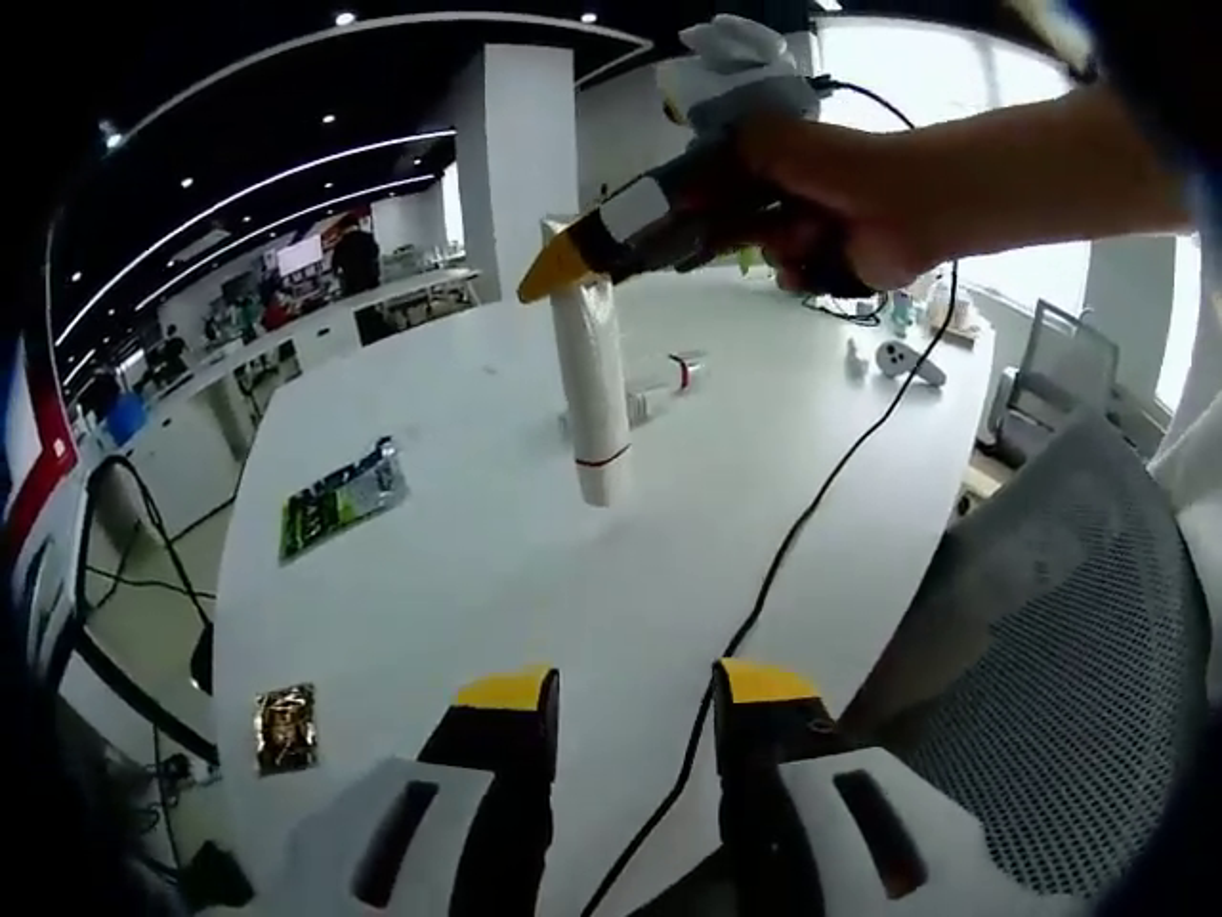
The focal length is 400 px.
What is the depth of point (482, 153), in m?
1.868
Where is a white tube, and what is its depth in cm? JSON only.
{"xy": [583, 310], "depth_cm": 20.7}
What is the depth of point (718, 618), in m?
0.236
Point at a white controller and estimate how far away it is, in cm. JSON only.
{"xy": [898, 358], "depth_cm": 52.3}
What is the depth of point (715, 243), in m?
0.175
